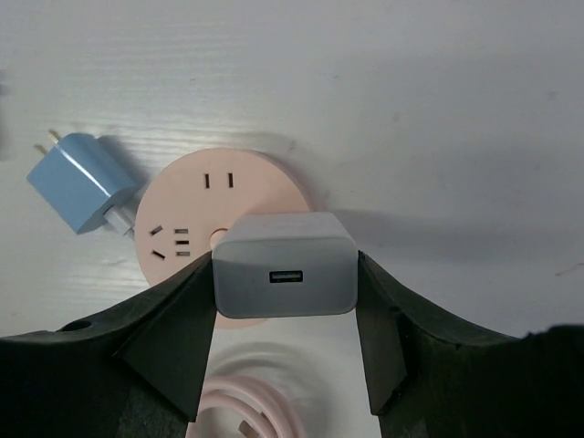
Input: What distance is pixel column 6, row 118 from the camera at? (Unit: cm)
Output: 21.9 cm
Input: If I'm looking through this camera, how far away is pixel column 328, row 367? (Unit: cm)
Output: 23.0 cm
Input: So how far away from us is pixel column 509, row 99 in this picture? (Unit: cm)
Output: 19.7 cm
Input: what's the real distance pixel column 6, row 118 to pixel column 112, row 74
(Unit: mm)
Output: 74 mm
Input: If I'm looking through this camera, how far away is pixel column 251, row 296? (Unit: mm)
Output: 130 mm
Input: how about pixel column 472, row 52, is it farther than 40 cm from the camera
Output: No
